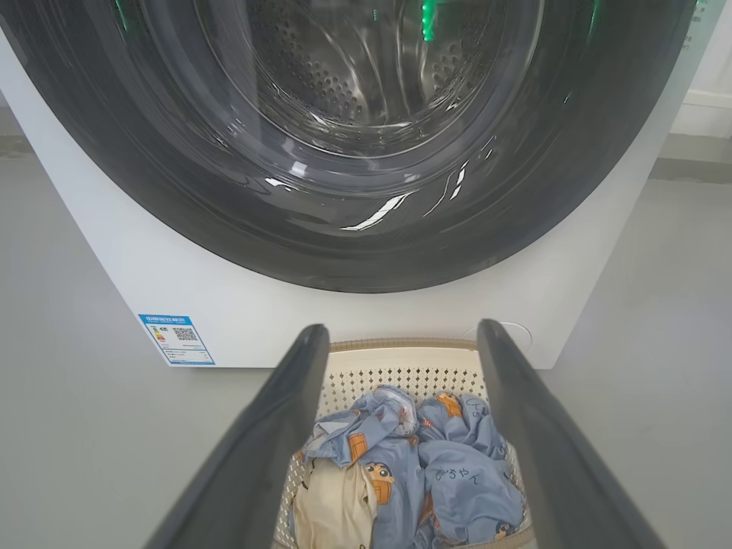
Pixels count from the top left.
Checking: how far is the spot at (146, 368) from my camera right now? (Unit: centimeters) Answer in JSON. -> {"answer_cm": 59.8}
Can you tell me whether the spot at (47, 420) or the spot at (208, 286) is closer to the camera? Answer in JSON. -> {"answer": "spot at (208, 286)"}
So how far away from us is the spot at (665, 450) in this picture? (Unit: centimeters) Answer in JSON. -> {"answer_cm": 44.8}
